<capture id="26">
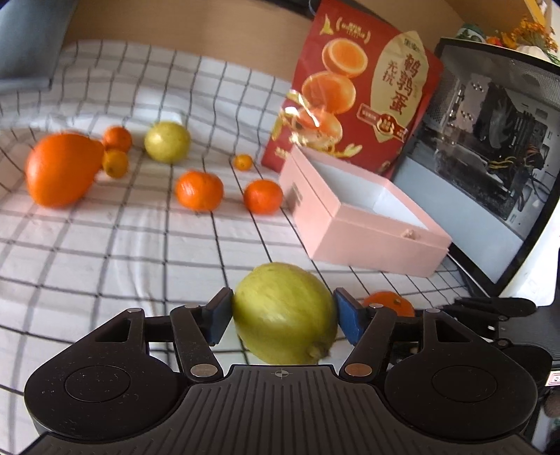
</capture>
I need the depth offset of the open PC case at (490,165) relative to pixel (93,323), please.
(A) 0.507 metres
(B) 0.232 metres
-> B
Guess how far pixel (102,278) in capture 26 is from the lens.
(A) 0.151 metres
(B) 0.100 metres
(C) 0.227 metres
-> A
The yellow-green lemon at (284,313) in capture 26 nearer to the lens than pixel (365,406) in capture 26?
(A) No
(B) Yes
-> A
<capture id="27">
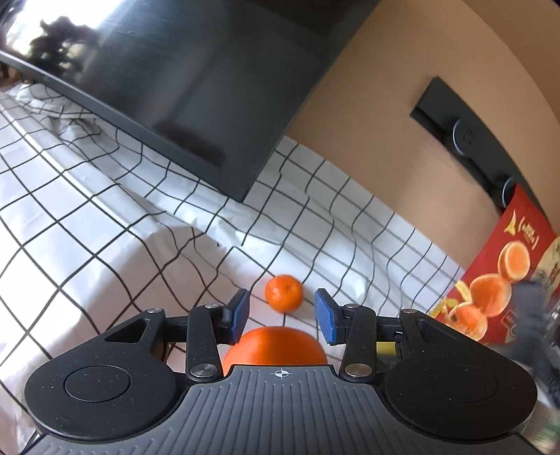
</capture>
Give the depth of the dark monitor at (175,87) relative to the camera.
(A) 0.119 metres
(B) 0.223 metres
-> B
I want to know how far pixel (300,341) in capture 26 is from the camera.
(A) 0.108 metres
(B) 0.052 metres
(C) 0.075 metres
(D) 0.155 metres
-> A
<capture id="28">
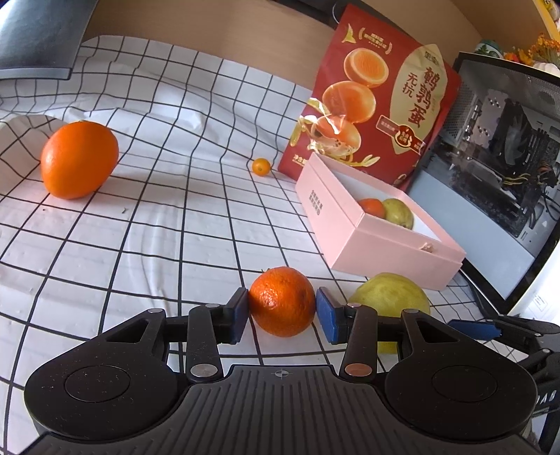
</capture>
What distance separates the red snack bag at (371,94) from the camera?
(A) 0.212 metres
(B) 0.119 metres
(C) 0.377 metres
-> C
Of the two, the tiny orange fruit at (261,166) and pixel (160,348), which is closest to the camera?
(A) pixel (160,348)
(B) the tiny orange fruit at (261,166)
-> A
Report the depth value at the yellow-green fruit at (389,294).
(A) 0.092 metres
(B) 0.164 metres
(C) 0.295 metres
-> B
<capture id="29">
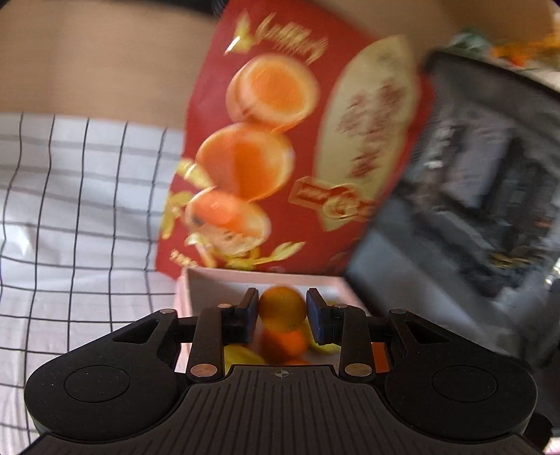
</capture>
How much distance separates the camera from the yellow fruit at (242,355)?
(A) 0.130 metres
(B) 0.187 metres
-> B
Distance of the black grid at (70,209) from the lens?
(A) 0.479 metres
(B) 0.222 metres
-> B
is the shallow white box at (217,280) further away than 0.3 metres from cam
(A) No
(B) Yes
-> A
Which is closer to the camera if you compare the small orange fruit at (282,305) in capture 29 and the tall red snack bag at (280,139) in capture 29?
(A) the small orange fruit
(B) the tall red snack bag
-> A
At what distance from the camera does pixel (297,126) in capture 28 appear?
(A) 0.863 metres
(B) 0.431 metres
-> B
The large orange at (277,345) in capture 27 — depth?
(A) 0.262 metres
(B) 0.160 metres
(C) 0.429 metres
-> B
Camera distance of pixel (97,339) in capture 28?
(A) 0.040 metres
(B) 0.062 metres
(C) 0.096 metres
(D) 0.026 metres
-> B
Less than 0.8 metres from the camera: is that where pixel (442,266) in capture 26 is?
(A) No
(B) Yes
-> B
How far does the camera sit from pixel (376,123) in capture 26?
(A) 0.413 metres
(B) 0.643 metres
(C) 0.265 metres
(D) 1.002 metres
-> A
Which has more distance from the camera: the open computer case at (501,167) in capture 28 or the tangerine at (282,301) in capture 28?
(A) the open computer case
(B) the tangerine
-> A
